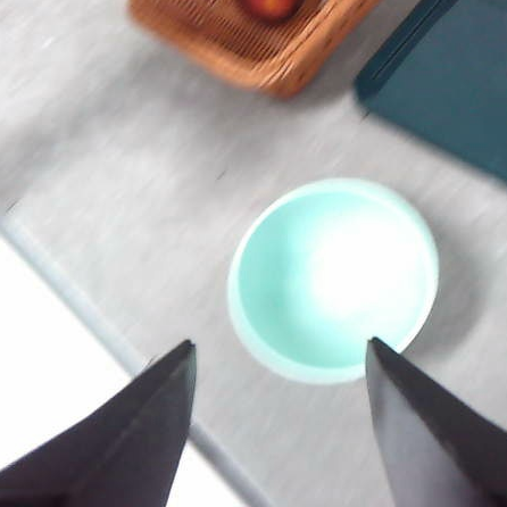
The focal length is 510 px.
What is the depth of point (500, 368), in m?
0.30
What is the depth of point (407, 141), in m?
0.38
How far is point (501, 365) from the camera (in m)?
0.30
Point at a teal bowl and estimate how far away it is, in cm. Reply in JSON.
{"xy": [333, 271], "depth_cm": 35.4}
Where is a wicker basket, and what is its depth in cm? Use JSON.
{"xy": [184, 1], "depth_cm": 47.4}
